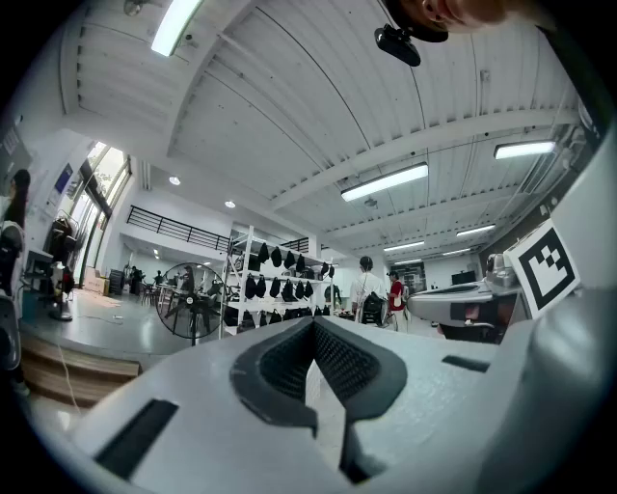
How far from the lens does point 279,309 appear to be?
186.7 cm

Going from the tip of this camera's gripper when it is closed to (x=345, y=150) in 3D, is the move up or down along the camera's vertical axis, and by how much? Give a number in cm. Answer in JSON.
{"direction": "up", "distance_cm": 128.9}

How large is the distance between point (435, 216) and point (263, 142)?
406.4cm

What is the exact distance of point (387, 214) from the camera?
125.64 inches

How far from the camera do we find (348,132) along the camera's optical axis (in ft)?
4.746

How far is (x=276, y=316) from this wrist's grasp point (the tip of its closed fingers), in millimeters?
1894

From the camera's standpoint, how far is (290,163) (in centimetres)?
194.1

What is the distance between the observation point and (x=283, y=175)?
2163 mm

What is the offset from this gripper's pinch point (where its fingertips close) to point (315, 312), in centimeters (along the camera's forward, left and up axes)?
(230.3, -8.5, -114.4)

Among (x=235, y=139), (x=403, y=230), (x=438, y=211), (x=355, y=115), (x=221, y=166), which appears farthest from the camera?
(x=403, y=230)

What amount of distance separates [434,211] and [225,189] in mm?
4193

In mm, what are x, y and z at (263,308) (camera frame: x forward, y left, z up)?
(1685, 585, -804)

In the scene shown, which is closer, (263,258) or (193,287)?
(193,287)

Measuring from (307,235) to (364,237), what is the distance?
1.992 m

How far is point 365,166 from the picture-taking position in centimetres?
169.9

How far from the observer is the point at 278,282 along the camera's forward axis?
189.5 cm

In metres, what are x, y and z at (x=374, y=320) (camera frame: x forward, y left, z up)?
(1.649, -0.820, -0.985)

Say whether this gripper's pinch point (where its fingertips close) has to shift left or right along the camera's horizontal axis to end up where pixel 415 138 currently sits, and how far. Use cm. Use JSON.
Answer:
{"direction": "right", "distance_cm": 122.8}

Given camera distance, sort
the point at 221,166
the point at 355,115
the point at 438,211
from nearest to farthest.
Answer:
1. the point at 355,115
2. the point at 221,166
3. the point at 438,211

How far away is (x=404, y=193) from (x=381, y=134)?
1424 mm

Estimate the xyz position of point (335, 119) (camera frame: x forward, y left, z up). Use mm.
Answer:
(1296, -280, 1375)

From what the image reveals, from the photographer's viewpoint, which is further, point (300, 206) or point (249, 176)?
point (300, 206)

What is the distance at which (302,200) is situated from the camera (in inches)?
110.13

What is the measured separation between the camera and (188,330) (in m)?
1.131

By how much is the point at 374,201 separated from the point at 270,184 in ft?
5.708

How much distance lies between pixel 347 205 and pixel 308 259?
137.4 cm
